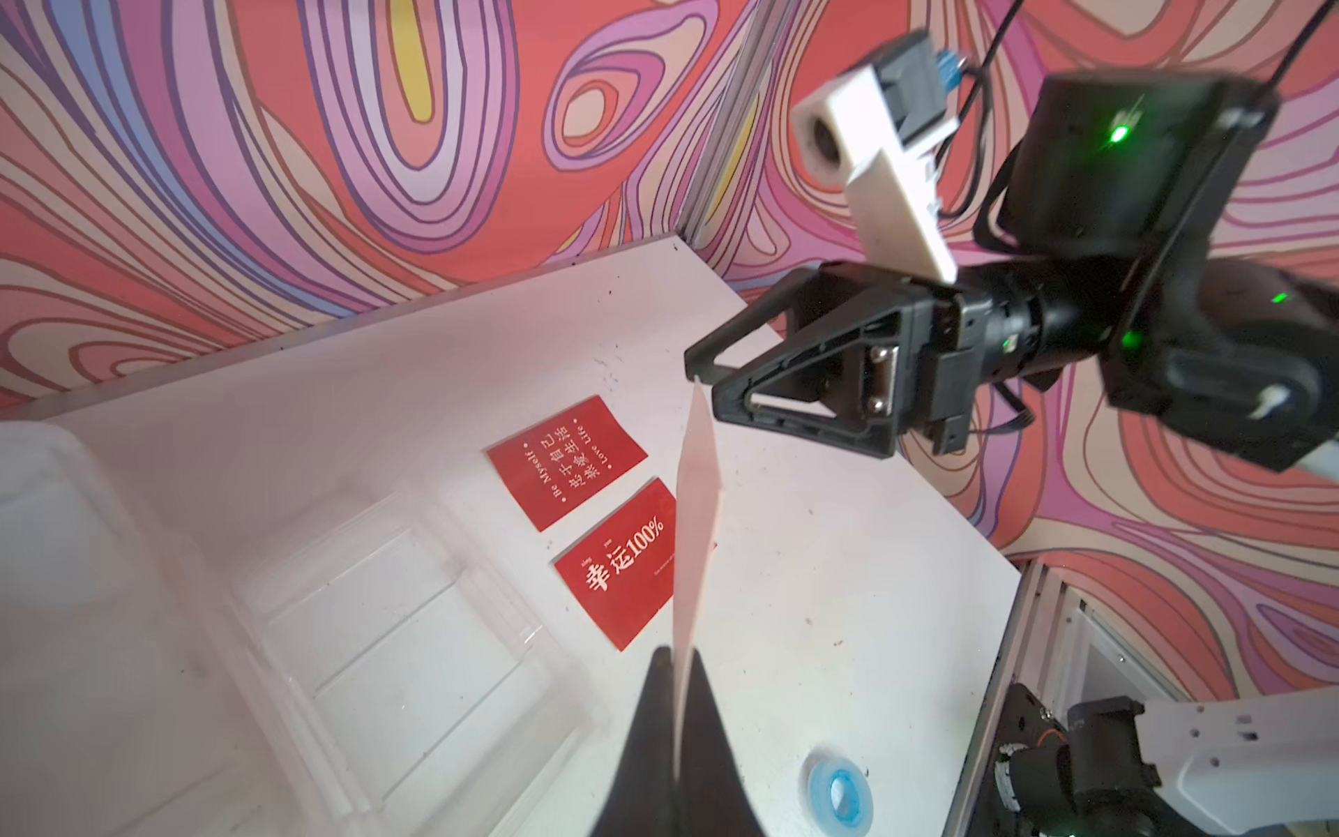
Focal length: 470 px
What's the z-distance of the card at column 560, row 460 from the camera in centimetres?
49.1
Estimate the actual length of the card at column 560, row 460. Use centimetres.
13.9
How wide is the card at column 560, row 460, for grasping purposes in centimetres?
9.4
